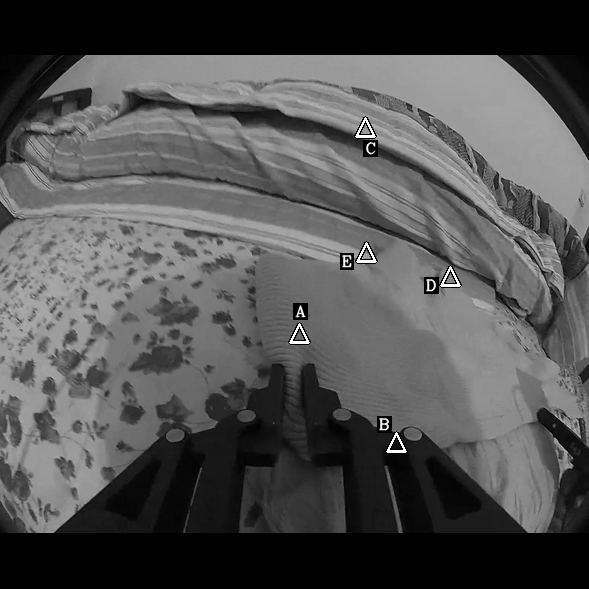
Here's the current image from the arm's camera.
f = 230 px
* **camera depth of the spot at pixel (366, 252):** 27.6 cm
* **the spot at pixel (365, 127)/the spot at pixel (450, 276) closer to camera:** the spot at pixel (365, 127)
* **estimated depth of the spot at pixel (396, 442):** 6.3 cm
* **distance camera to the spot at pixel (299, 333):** 13.7 cm
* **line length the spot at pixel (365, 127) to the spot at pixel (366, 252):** 16.8 cm
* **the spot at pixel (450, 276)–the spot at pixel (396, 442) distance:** 30.3 cm
